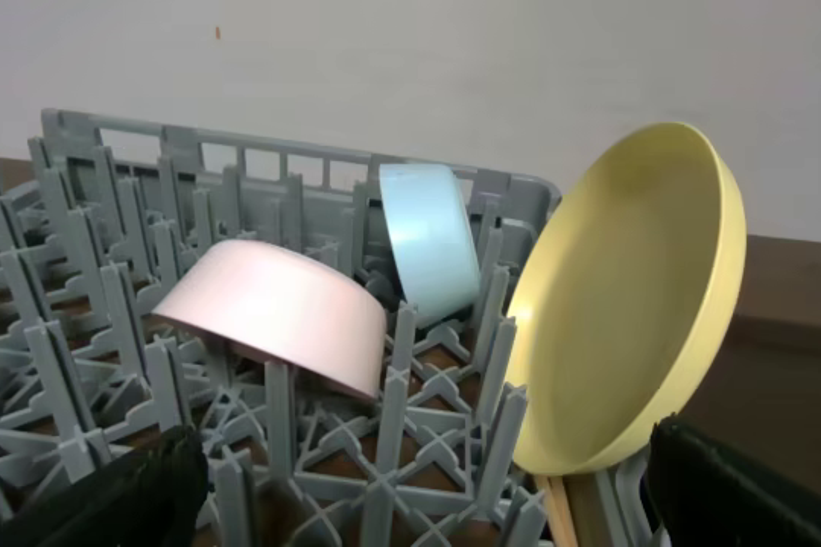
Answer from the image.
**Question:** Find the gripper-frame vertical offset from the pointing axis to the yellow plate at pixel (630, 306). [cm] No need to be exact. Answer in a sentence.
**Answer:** It's 5 cm down in the gripper's frame.

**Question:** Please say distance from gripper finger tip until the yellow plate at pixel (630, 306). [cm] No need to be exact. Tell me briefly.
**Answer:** About 19 cm from the yellow plate.

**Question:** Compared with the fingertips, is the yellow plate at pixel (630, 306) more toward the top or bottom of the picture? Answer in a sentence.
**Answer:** The yellow plate at pixel (630, 306) is nearer the top of the picture than the fingertips.

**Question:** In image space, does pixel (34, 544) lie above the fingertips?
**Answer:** No.

